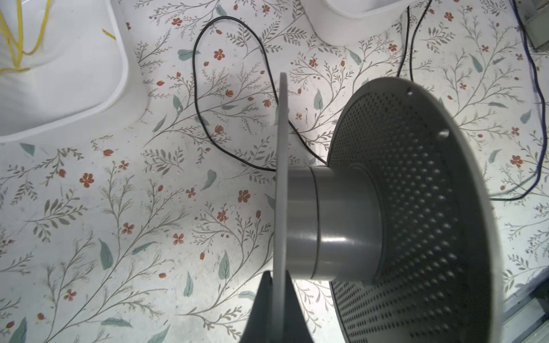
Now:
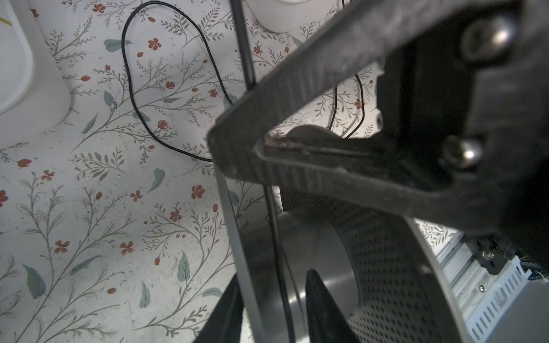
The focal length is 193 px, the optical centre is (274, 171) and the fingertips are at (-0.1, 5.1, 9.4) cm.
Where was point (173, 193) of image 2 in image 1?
[222, 194]
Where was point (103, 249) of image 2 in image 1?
[159, 236]
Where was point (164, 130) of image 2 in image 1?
[220, 135]
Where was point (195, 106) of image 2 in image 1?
[249, 114]
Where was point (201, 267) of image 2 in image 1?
[240, 269]
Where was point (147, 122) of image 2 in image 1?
[206, 126]
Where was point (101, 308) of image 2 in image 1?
[152, 289]
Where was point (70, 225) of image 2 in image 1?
[136, 210]
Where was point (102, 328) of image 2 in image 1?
[151, 307]
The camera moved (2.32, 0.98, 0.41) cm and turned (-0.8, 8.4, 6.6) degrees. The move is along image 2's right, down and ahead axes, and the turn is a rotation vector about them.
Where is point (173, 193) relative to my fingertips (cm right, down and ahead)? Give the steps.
In image 1: (222, 194)
Lens distortion: small
With the camera's turn undone = (222, 194) rotated by (0.8, -8.4, -6.6) degrees = (193, 200)
Parallax in x = 193 − 173 = 20 px
Pixels from centre = 193 − 274 = -81 px
Depth = (focal length × move right − pixels from centre × move ahead) ÷ parallax = (193 × 2.32 − (-81) × 0.41) ÷ 20 = (447.76 − (-33.21)) ÷ 20 = 480.97 ÷ 20 = 24.0 cm
Right of the camera = (x − centre x) × depth ÷ focal length = (173 − 274) × 24.0 ÷ 193 = -12.6 cm
Down from the camera = (y − centre y) × depth ÷ focal length = (193 − 171) × 24.0 ÷ 193 = 2.7 cm
From the fingertips = (right, down, depth) − fingertips = (-12.6, 2.7, 24.0) − (-0.1, 5.1, 9.4) = (-12.5, -2.4, 14.6) cm
If I closed now, would that point be between the fingertips? no
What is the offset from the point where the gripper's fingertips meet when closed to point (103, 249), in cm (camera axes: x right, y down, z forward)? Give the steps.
In image 1: (159, 236)
Lens distortion: small
With the camera's turn undone = (159, 236) rotated by (0.8, -8.4, -6.6) degrees = (127, 255)
Parallax in x = 127 − 103 = 24 px
Pixels from centre = 127 − 274 = -147 px
Depth = (focal length × move right − pixels from centre × move ahead) ÷ parallax = (193 × 2.32 − (-147) × 0.41) ÷ 24 = (447.76 − (-60.27)) ÷ 24 = 508.03 ÷ 24 = 21.2 cm
Right of the camera ≈ -18.9 cm
Down from the camera ≈ 8.0 cm
From the fingertips = (right, down, depth) − fingertips = (-18.9, 8.0, 21.2) − (-0.1, 5.1, 9.4) = (-18.8, 2.9, 11.8) cm
If I closed now, would that point be between the fingertips? no
